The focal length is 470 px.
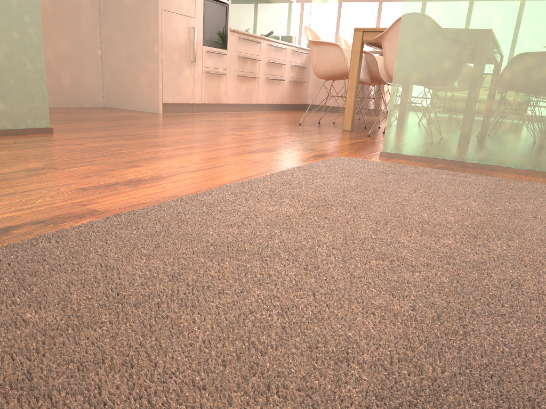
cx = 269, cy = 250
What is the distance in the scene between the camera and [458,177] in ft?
6.21

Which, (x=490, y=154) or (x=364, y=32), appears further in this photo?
(x=364, y=32)

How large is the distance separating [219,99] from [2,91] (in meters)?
3.27

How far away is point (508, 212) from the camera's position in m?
1.36

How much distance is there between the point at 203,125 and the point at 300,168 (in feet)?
6.36

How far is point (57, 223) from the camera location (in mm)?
1031

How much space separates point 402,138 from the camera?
96.5 inches

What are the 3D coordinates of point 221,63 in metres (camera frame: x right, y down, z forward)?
(-0.53, -2.06, 5.19)

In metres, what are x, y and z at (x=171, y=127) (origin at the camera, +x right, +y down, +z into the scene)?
(-0.68, -0.85, 3.26)

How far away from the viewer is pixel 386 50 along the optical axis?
351 centimetres

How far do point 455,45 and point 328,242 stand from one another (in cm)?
175

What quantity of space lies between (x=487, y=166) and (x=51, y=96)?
12.2ft

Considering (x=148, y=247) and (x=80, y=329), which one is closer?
(x=80, y=329)

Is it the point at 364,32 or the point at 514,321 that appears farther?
the point at 364,32

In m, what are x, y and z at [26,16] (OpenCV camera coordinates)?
(-1.17, -1.13, 2.27)

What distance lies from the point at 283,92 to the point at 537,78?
487cm

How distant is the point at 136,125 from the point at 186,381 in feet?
9.95

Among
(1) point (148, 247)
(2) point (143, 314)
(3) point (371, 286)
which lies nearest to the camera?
(2) point (143, 314)

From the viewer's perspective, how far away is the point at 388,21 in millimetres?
11251

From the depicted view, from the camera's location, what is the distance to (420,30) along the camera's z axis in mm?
2280

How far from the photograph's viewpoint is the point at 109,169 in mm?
1656

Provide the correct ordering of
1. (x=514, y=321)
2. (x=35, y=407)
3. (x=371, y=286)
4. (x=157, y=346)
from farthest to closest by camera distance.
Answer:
1. (x=371, y=286)
2. (x=514, y=321)
3. (x=157, y=346)
4. (x=35, y=407)

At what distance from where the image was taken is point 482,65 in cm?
220
